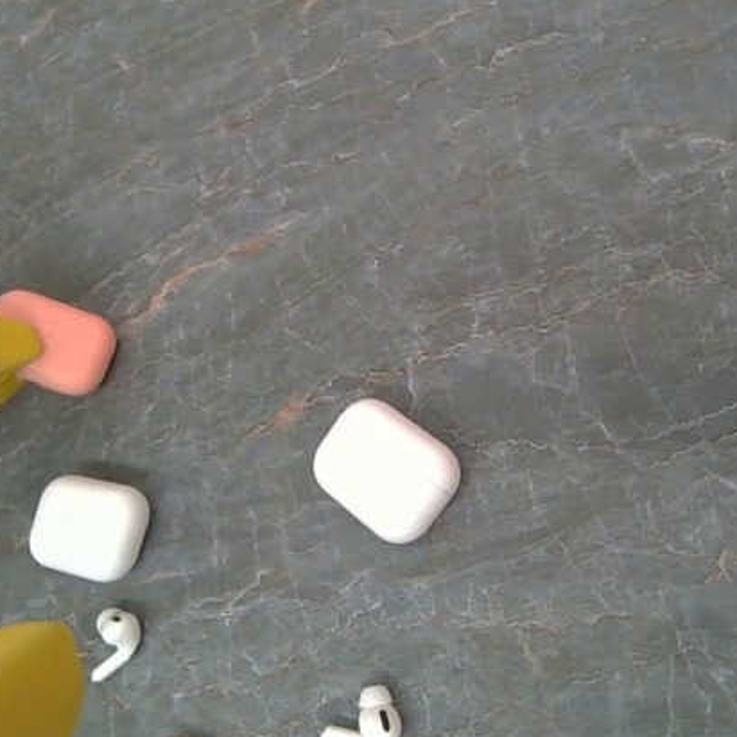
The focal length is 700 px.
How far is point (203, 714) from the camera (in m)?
0.291
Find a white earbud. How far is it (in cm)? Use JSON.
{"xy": [117, 624], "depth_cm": 30.5}
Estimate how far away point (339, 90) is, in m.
0.383
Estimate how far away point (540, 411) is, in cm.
28.5
